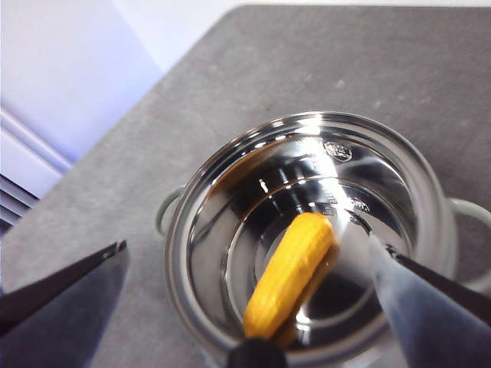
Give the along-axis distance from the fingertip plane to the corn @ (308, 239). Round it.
7 in
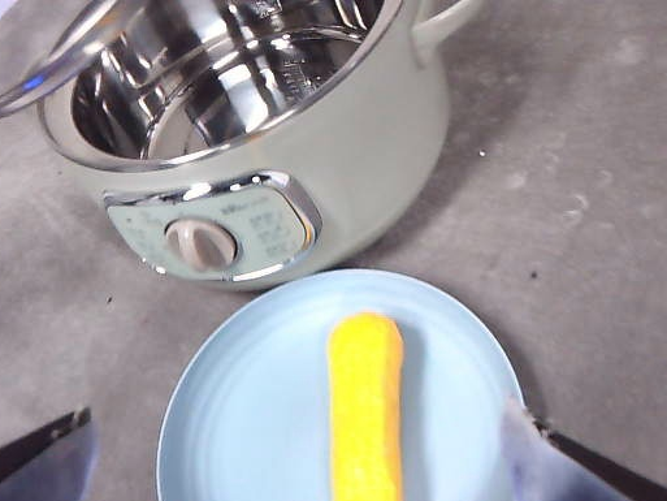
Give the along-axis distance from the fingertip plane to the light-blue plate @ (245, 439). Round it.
7 in
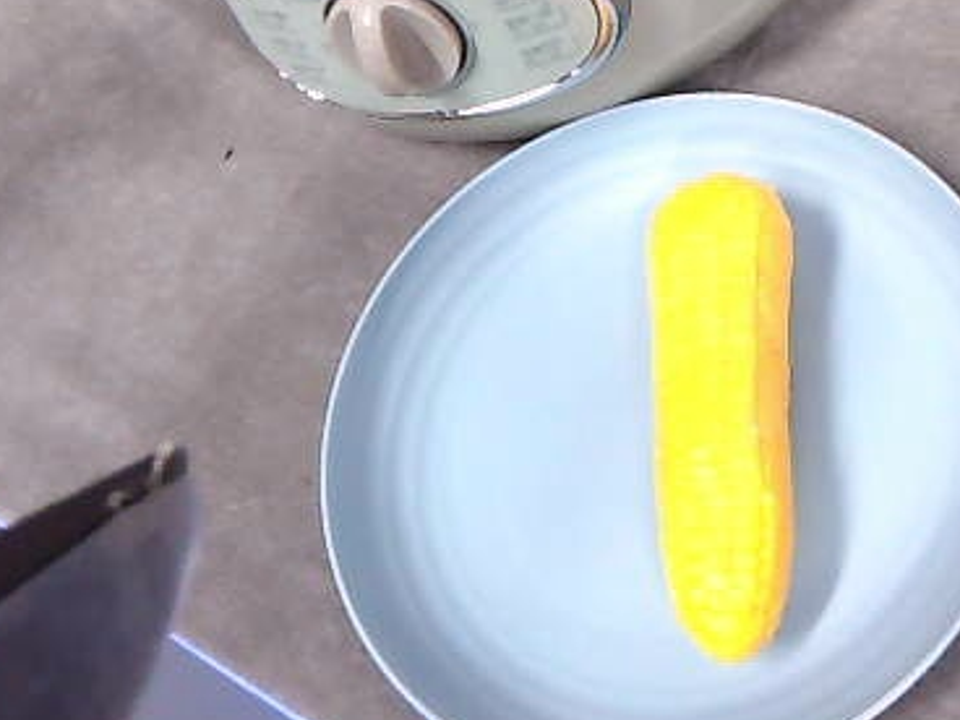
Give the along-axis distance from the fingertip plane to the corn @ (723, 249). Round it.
7 in
